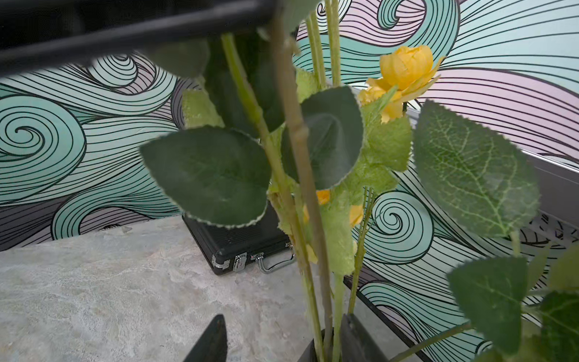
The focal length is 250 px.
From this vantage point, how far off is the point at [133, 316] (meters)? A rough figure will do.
0.40
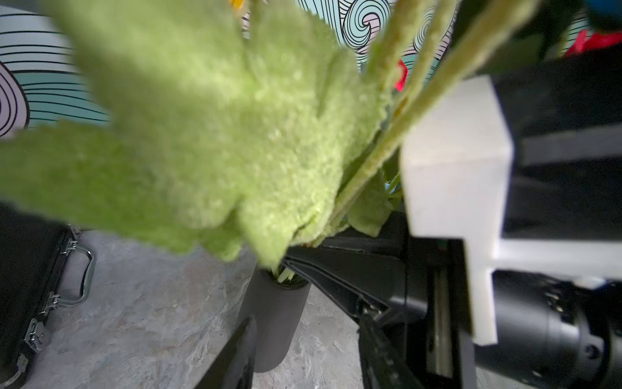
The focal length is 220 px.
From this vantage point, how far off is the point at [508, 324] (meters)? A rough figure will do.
0.09
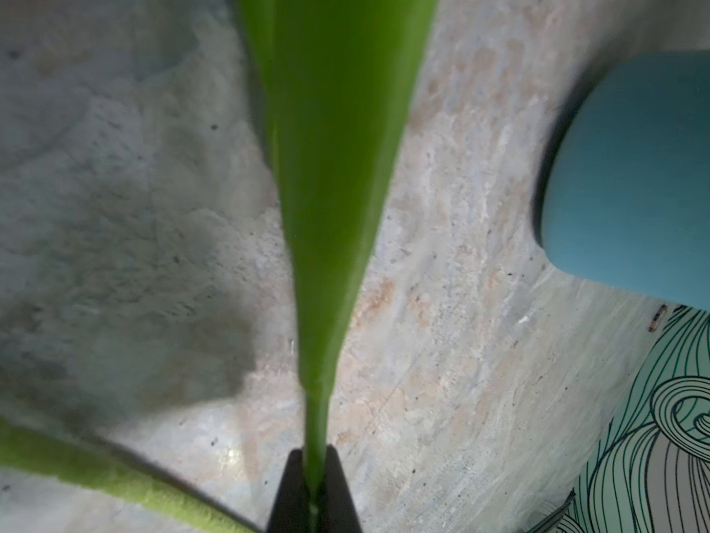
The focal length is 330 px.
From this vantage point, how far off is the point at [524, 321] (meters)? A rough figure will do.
0.23
